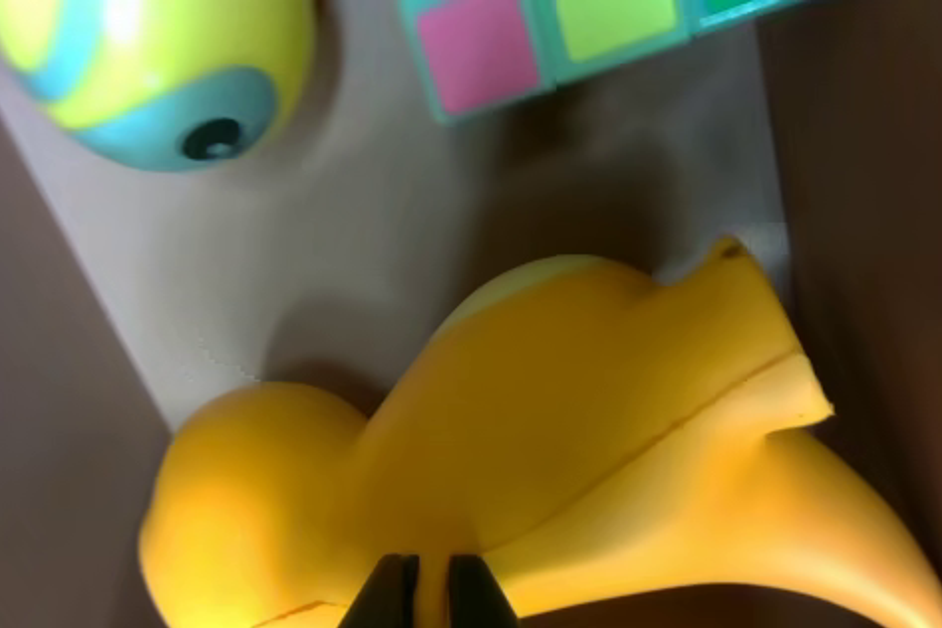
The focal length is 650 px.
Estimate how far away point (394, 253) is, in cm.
17.4
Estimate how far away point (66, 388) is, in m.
0.177
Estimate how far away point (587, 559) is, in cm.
9.9
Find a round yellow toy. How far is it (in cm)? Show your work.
Pixel: (165, 80)
Edges: (24, 85), (303, 85)
Size in pixels = 303 - 24 = 279 px
Real size ≈ 5.1 cm
Depth = focal length × real size / size in pixels = 650 × 5.1 / 279 = 11.9 cm
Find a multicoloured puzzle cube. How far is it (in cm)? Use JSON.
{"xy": [501, 48], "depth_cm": 9.4}
